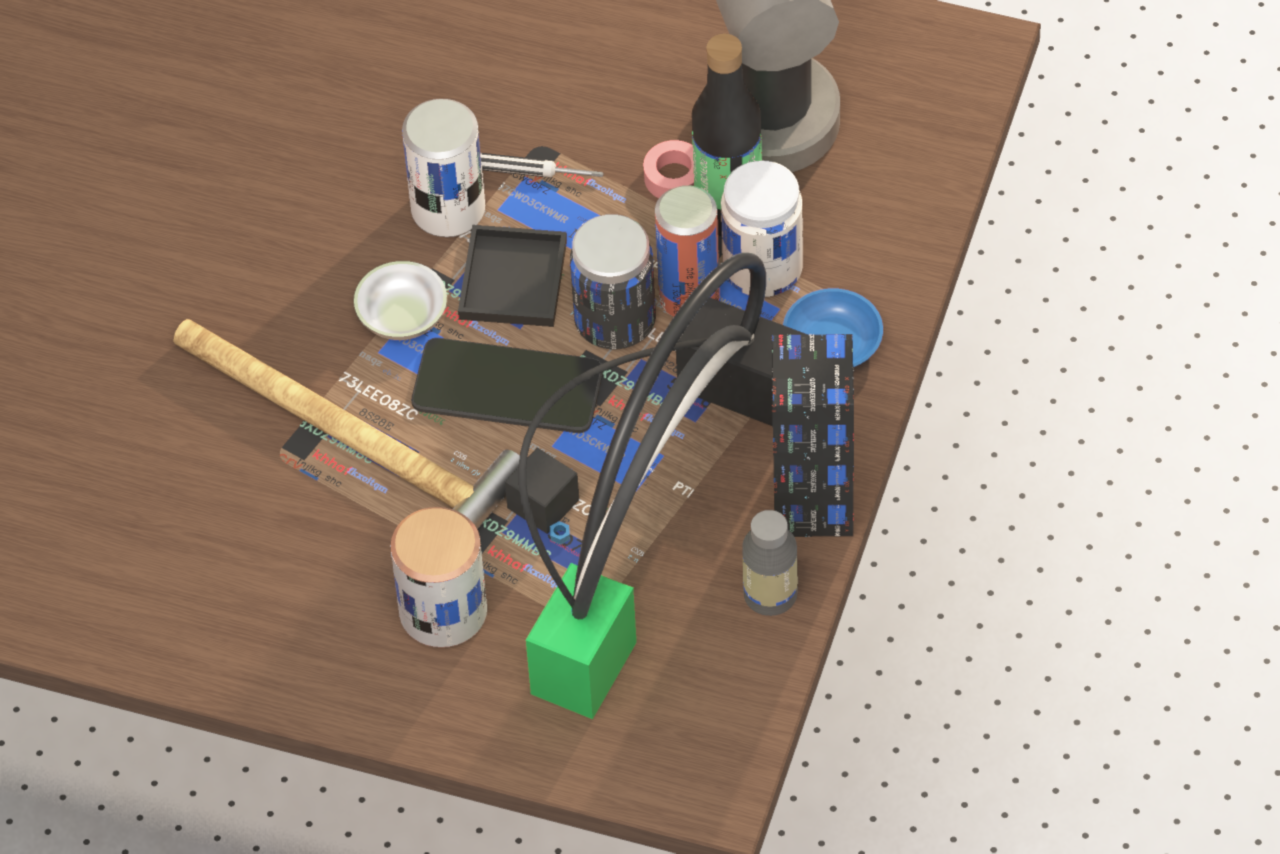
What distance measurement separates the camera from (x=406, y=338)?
14.627 ft

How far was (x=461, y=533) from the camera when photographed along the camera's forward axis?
423.2cm

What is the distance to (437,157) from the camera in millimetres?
4441

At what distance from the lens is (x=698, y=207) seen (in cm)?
438.3

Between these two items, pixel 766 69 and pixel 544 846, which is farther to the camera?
pixel 544 846

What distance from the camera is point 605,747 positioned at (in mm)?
4240

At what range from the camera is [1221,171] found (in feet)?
17.603

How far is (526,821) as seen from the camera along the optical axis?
495.1 cm

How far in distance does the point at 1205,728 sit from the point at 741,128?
920mm

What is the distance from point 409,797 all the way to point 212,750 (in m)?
0.202

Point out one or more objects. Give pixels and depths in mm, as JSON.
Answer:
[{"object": "cube", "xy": [544, 490], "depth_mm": 4333}, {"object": "can", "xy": [439, 576], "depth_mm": 4210}]

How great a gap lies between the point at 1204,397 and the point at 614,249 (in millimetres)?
1019

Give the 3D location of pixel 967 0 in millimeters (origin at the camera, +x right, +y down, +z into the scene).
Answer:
(352, -459, 5505)

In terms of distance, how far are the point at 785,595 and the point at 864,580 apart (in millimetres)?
813

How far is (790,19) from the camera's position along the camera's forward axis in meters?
4.404

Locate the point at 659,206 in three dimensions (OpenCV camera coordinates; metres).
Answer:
(0.017, -0.189, 4.385)

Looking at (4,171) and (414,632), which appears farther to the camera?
(4,171)

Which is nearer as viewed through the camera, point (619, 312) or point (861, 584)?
point (619, 312)
